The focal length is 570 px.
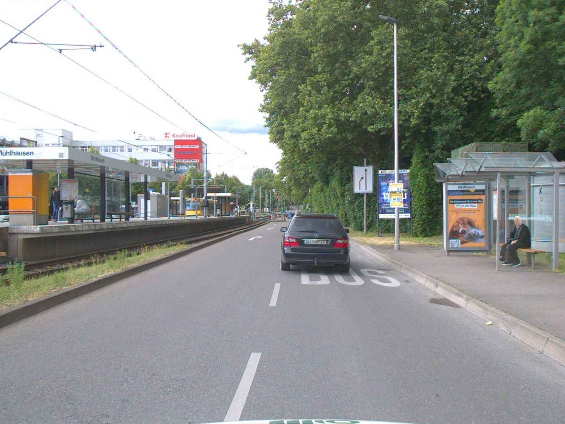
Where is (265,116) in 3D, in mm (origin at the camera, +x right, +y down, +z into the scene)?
(-1205, -6500, 40744)

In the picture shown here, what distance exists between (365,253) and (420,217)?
12.0 meters

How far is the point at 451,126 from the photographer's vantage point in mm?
30836

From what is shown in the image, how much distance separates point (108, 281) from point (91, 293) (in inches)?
43.3

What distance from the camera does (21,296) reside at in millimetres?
9023

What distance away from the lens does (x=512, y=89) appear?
27.7 metres

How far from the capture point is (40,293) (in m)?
9.25

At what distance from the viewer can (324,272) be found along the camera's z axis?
48.4 ft

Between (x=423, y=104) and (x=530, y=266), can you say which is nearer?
(x=530, y=266)

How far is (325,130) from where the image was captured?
3254 centimetres

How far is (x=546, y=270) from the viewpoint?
43.2 ft

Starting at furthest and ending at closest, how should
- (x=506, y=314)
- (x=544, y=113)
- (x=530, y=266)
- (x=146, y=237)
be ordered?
1. (x=146, y=237)
2. (x=544, y=113)
3. (x=530, y=266)
4. (x=506, y=314)

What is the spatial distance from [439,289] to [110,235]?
58.9 ft

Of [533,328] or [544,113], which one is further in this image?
[544,113]

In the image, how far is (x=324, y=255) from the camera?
44.7ft

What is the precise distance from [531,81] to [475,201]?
11.1m

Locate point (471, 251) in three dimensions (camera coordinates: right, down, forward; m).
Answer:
(5.90, 1.16, 17.80)

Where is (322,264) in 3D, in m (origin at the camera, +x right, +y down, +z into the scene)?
(0.96, 1.19, 13.65)

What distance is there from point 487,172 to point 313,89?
77.7 feet

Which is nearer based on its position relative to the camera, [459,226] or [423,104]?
[459,226]

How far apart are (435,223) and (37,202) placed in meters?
21.5

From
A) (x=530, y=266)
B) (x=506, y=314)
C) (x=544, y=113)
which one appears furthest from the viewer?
(x=544, y=113)

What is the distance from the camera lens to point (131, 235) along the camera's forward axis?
28.5 meters
